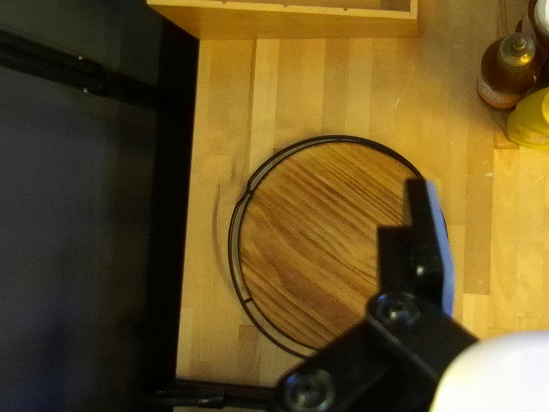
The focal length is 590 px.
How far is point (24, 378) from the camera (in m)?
0.654
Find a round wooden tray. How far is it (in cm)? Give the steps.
Position in the image: (324, 193)
Endpoints: (269, 338), (350, 136)
Apparent size = sqrt((350 - 269)**2 + (338 - 136)**2) = 218 px
Physical size ~ 24.1 cm
Distance = focal length * physical size / apparent size = 590 * 24.1 / 218 = 65.2 cm
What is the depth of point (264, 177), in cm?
66.6
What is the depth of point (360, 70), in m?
0.686
